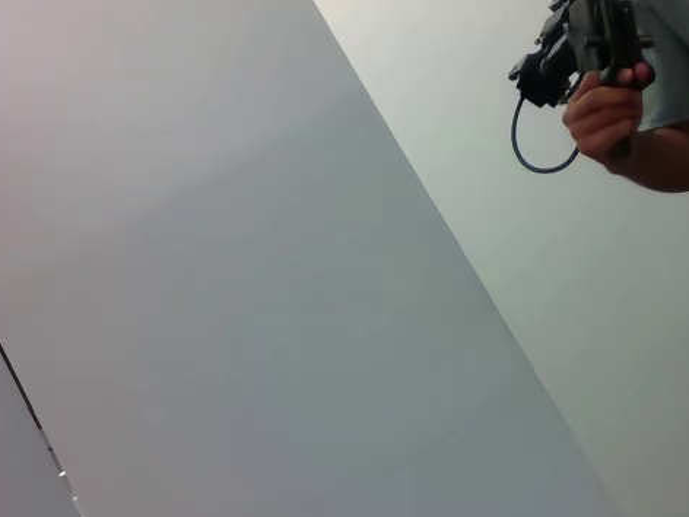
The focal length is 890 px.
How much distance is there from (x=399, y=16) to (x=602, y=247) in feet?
2.210

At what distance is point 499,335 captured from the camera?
0.761 m

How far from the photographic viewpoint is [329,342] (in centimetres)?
78.4

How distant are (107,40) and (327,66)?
20.9cm

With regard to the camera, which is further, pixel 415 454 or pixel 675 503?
pixel 675 503

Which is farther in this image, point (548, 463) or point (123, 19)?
point (123, 19)

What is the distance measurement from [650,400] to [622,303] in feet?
0.670

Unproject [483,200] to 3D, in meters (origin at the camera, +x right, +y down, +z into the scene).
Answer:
(0.296, -0.123, 1.889)

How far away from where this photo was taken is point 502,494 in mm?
750

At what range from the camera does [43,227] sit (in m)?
0.837

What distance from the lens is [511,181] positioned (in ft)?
6.180

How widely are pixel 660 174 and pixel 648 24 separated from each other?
175 millimetres

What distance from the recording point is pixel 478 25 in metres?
1.948

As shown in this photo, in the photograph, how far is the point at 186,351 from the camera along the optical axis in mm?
805

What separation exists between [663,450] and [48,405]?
132.6 cm

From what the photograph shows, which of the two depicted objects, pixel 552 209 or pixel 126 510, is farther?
pixel 552 209

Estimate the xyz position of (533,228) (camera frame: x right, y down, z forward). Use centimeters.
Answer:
(39.7, -6.3, 186.0)

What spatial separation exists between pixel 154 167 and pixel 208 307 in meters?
0.139

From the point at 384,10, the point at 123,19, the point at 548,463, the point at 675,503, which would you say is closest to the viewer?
the point at 548,463

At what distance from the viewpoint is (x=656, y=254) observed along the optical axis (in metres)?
1.798

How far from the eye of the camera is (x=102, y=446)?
810mm

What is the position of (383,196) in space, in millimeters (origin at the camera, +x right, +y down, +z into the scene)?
(34, -55, 788)

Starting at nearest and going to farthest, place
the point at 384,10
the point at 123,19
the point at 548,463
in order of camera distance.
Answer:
the point at 548,463 → the point at 123,19 → the point at 384,10
